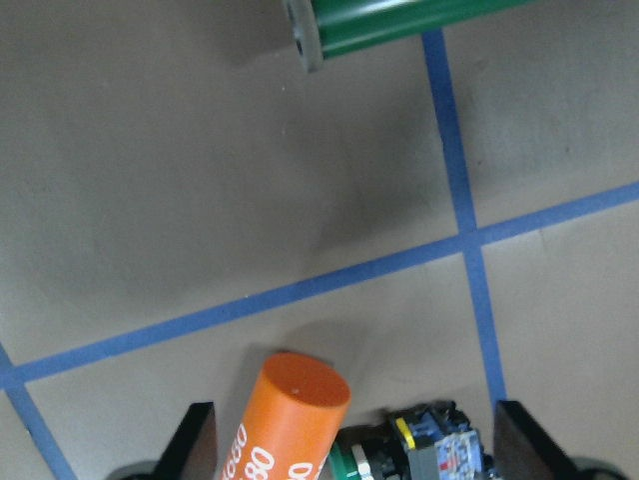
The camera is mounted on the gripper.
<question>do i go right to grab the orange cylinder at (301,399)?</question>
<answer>No.</answer>
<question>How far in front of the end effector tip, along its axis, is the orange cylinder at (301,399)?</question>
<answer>4.2 centimetres.</answer>
